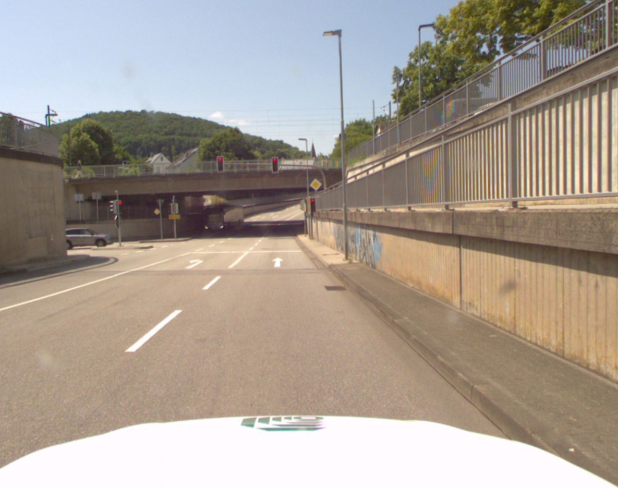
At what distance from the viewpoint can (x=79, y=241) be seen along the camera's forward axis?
37.6 meters

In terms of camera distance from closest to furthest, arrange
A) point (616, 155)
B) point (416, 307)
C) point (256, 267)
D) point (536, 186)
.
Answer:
point (616, 155)
point (536, 186)
point (416, 307)
point (256, 267)

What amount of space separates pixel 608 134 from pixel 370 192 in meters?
11.1

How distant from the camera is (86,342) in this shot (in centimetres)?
656

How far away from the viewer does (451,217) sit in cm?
773

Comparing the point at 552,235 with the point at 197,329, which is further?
the point at 197,329

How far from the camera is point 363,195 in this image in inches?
652

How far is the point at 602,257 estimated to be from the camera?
14.5ft

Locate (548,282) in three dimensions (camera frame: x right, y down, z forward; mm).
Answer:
(2383, 374, 5278)

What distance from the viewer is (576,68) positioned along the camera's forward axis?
466cm

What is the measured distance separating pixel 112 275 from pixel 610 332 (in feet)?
48.1

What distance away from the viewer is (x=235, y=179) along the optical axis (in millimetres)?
53211

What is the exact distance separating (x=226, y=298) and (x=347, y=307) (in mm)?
2866

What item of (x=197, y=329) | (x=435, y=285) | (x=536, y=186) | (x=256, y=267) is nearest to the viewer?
(x=536, y=186)

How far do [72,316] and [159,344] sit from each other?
2893 mm

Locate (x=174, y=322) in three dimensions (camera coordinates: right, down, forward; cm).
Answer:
(-216, 123, 793)

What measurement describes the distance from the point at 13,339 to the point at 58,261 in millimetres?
14913

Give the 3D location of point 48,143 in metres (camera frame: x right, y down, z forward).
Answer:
(-11.68, -4.45, 21.66)

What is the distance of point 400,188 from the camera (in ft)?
38.0

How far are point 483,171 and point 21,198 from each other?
710 inches

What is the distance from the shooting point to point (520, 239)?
5.62 metres

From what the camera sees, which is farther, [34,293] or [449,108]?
[449,108]

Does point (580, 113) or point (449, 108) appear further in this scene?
point (449, 108)
